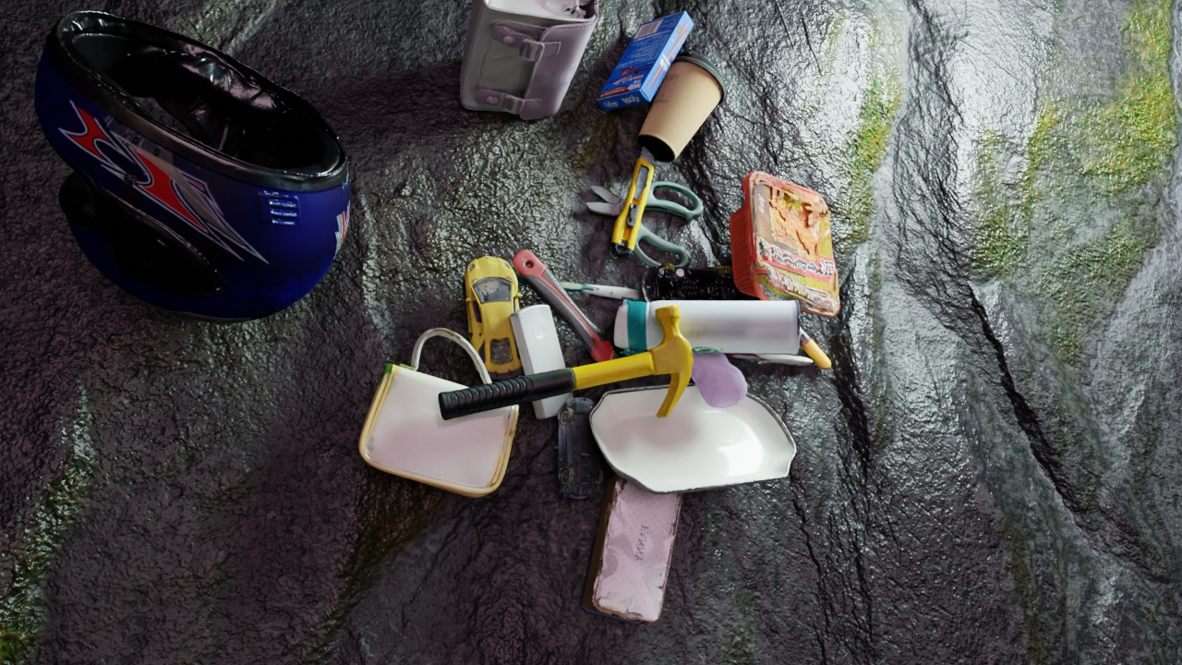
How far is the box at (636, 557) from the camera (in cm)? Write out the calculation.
Opposite edges: (646, 490), (617, 618)
Real size parallel to the image plane ≈ 15.3 cm
Size in the image = √((646 − 617)² + (618 − 490)²) = 131 px
Focal length ≈ 850 px
Depth = focal length × real size ÷ size in the image = 850 × 15.3 ÷ 131 = 99.3 cm
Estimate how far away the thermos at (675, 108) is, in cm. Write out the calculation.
Opposite edges: (712, 64), (644, 147)
Real size parallel to the image plane ≈ 14.8 cm
Size in the image = √((712 − 644)² + (147 − 64)²) = 107 px
Depth = focal length × real size ÷ size in the image = 850 × 14.8 ÷ 107 = 117.6 cm
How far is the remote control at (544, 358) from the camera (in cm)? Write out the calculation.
Opposite edges: (528, 306), (556, 414)
Real size parallel to the image plane ≈ 13.5 cm
Size in the image = √((556 − 528)² + (414 − 306)²) = 112 px
Depth = focal length × real size ÷ size in the image = 850 × 13.5 ÷ 112 = 102.5 cm
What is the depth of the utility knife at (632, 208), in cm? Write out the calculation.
Opposite edges: (647, 150), (620, 255)
Real size parallel to the image plane ≈ 14.5 cm
Size in the image = √((647 − 620)² + (255 − 150)²) = 108 px
Depth = focal length × real size ÷ size in the image = 850 × 14.5 ÷ 108 = 114.1 cm
